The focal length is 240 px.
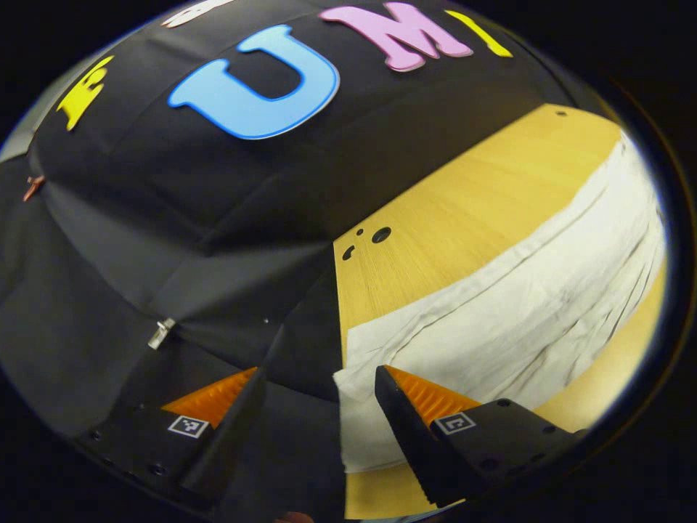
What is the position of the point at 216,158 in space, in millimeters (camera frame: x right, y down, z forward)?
(-271, -253, 391)

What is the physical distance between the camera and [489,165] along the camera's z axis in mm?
448

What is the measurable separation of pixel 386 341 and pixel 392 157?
48.9 centimetres

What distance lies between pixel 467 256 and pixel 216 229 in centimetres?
54.3

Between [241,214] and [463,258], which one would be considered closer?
[463,258]

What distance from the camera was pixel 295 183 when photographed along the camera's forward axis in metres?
0.511

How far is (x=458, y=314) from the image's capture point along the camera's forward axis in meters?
0.249

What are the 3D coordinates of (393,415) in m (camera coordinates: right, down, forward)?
(0.028, 0.092, 0.097)

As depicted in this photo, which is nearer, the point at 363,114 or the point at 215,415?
the point at 215,415

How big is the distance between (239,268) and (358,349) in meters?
0.422

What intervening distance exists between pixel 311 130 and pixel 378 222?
1.025 ft

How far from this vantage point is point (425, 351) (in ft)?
0.784

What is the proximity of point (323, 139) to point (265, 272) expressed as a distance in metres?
0.417

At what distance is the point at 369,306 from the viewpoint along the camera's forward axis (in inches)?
14.66

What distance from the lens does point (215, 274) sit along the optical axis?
1.752 feet

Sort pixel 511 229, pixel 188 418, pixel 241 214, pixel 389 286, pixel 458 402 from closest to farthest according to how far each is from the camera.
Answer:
1. pixel 188 418
2. pixel 458 402
3. pixel 511 229
4. pixel 389 286
5. pixel 241 214

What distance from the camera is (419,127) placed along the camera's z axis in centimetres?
47.0

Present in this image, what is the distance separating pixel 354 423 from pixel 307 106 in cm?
58.0

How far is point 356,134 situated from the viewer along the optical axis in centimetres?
46.4

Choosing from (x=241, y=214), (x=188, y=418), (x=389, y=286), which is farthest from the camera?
(x=241, y=214)

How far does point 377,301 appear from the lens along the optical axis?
37.0 centimetres

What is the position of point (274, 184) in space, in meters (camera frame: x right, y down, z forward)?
(-0.167, -0.205, 0.491)

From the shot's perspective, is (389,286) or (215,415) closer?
(215,415)
